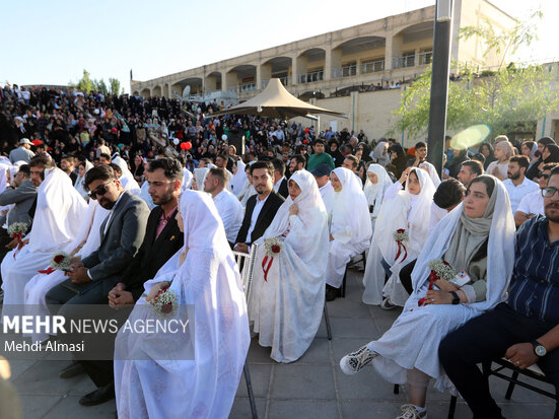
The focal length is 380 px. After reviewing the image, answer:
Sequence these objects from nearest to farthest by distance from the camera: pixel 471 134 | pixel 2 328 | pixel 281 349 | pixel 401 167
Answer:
pixel 281 349, pixel 2 328, pixel 401 167, pixel 471 134

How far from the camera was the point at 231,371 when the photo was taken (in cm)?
246

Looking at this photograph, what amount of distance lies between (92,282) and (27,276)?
1101mm

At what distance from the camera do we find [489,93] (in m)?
15.3

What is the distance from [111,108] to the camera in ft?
68.9

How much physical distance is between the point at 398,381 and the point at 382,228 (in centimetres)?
234

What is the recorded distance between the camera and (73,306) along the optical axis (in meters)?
3.08

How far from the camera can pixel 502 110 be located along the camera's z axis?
47.9ft

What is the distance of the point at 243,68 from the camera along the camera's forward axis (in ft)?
135

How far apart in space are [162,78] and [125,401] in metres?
53.7

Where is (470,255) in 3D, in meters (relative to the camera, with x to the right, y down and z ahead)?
(1.44, 0.34, 2.81)

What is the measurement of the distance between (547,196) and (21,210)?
5.66 meters

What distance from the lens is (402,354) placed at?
2533 millimetres

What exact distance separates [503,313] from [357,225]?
2.76 metres

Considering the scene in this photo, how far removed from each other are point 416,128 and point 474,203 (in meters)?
15.5

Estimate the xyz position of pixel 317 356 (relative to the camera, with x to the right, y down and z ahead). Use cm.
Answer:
(35, 135, 345)

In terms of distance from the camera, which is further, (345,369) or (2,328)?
(2,328)

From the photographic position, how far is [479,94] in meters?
15.4

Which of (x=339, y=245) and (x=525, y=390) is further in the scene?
(x=339, y=245)

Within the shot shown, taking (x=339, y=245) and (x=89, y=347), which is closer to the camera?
(x=89, y=347)

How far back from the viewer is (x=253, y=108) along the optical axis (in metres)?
8.46

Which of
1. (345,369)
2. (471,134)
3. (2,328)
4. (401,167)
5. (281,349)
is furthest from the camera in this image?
(471,134)

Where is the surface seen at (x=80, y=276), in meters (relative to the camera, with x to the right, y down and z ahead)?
(-1.75, 0.59, 3.34)
